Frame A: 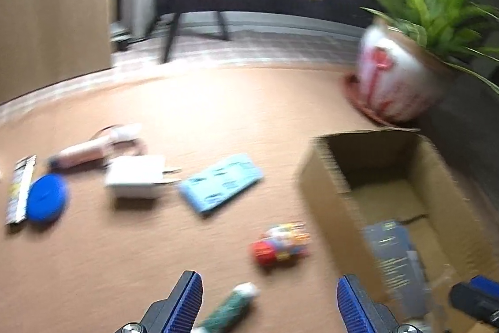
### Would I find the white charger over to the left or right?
Left.

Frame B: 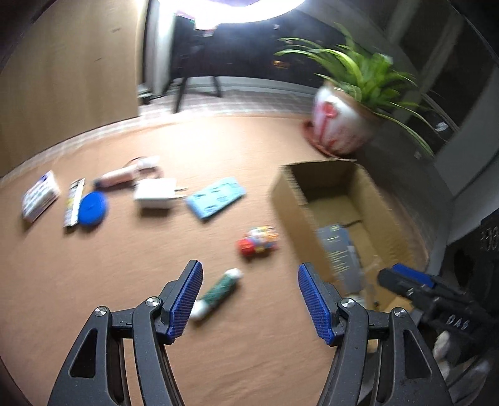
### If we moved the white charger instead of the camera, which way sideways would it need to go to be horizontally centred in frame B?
Right.

